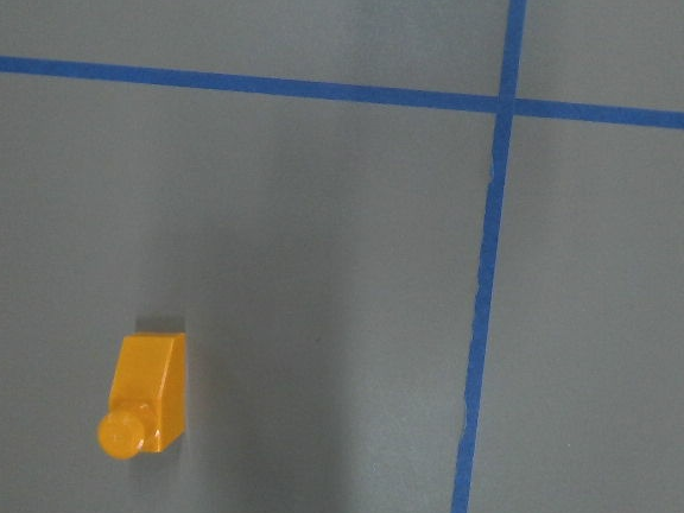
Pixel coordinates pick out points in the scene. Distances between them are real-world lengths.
From point (154,121), how far is point (397,405)? Tell me briefly. From point (154,121) to point (397,405) it is 23.1 centimetres.
What's the range from the camera to point (597,272)? Tell me briefly. In camera coordinates, point (597,272) has a depth of 32.9 centimetres.
Compute the depth of point (154,121) in camera coordinates. Tell me briefly. The camera depth at point (154,121) is 34.3 centimetres.
